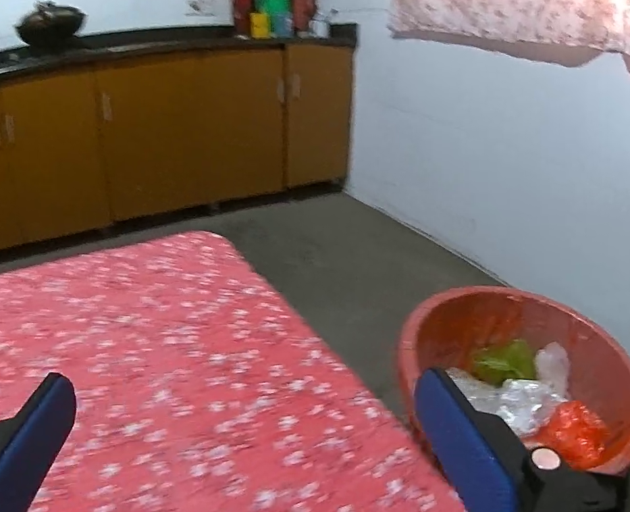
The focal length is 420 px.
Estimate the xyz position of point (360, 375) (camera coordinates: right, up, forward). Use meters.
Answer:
(0.124, -0.305, 1.039)

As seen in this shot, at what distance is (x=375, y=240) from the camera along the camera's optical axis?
5.618ft

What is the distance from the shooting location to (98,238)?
61.36 inches

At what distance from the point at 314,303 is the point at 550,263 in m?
0.815

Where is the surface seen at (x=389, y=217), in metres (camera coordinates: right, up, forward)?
(0.352, 0.180, 1.936)

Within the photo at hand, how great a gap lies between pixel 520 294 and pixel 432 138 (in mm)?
1251

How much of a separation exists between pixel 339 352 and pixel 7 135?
136.2 cm

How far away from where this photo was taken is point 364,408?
302 millimetres

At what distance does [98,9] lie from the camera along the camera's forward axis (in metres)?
1.549

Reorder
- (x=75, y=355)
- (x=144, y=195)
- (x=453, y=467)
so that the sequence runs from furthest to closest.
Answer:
(x=144, y=195), (x=75, y=355), (x=453, y=467)

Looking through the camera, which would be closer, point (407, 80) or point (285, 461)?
point (285, 461)

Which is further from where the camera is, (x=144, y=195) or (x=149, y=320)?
(x=144, y=195)

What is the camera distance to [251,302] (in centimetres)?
41.6

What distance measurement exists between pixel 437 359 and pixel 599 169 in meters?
0.978

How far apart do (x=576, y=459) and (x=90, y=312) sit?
49.4 cm

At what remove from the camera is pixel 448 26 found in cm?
130.9

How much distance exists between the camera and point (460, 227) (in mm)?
1567

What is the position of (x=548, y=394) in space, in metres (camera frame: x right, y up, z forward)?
(0.225, -0.127, 0.334)

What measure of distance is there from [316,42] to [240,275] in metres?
1.565

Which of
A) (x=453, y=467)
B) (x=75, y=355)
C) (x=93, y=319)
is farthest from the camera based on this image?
(x=93, y=319)

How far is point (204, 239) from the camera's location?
0.529 meters

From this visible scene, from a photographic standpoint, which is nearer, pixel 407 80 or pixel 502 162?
pixel 502 162

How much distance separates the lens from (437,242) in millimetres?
1692
